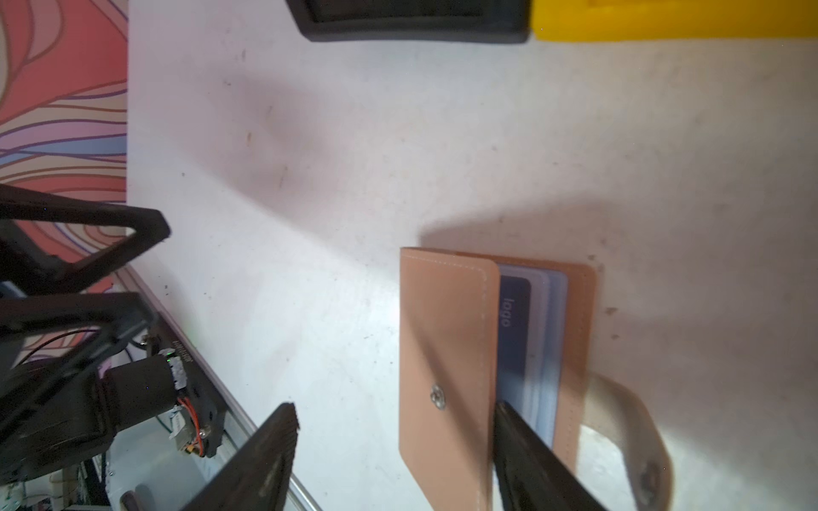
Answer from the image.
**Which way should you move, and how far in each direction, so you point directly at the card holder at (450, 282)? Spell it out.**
Right: two centimetres and up: three centimetres

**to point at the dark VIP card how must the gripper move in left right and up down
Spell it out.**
Right: five centimetres and up: one centimetre

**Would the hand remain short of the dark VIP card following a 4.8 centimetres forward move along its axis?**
No

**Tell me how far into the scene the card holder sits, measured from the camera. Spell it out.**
Ten centimetres

